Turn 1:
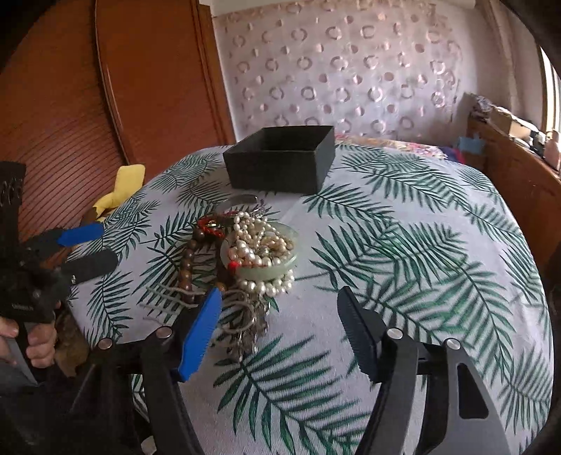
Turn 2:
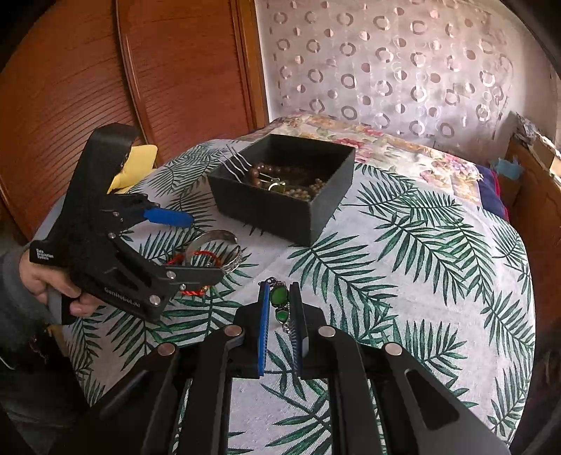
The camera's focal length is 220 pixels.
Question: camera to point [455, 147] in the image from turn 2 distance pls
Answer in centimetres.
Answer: 131.0

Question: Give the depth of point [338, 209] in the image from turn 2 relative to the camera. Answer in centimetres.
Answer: 24.4

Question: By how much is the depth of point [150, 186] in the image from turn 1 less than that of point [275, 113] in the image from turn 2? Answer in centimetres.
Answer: 171.9

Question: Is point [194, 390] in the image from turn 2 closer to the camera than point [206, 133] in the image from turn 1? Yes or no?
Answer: yes

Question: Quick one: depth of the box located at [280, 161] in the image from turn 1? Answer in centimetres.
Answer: 24.3

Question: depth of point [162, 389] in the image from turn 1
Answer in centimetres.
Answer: 4.4

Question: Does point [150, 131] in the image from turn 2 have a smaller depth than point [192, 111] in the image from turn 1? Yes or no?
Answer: yes

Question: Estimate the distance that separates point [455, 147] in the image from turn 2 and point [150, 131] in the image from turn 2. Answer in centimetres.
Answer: 222.3

